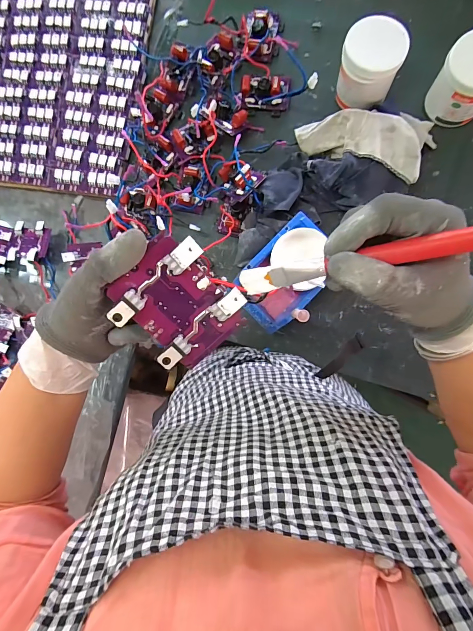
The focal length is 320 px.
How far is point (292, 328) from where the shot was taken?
0.600 meters

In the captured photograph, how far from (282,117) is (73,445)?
0.766 metres

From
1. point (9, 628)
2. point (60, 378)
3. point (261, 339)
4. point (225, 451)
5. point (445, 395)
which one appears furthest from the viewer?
point (261, 339)

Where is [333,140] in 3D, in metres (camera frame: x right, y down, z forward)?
(0.168, -0.304, 0.555)

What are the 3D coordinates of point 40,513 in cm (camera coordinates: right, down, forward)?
(-16.8, 16.9, 27.3)

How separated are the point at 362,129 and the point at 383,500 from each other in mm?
550

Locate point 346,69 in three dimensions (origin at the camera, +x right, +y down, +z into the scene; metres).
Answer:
(0.180, -0.402, 0.523)

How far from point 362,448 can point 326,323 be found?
381mm

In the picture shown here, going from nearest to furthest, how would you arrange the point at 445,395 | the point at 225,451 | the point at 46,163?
the point at 225,451
the point at 445,395
the point at 46,163

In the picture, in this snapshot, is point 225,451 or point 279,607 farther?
point 225,451

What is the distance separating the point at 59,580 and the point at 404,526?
0.198 metres

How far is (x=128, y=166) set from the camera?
0.646 metres

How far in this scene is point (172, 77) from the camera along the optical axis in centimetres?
63.0

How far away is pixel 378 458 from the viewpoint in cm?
22.0

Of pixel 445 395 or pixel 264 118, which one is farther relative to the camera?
pixel 264 118

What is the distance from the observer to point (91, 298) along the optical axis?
23.3cm

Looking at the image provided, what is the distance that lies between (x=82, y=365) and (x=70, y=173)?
0.549m

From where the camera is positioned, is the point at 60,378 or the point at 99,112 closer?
the point at 60,378

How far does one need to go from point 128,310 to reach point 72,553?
16.0 centimetres

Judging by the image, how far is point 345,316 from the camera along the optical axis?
0.587 metres

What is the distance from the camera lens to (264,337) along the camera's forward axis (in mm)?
602

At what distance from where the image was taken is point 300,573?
169mm

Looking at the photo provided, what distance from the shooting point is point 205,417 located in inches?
12.62
